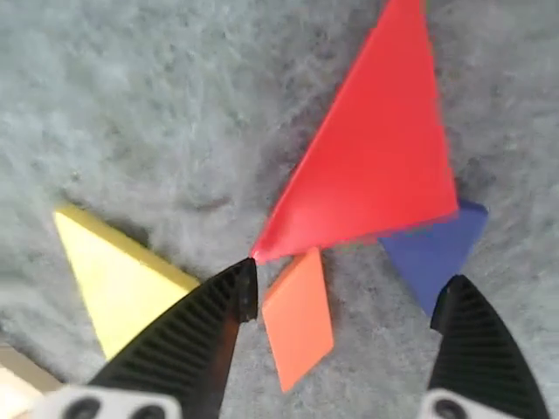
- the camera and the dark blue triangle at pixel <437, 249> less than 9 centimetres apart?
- no
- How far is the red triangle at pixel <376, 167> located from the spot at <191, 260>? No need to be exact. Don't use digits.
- eight centimetres
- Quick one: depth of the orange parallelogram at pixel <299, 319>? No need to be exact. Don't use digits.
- fifteen centimetres
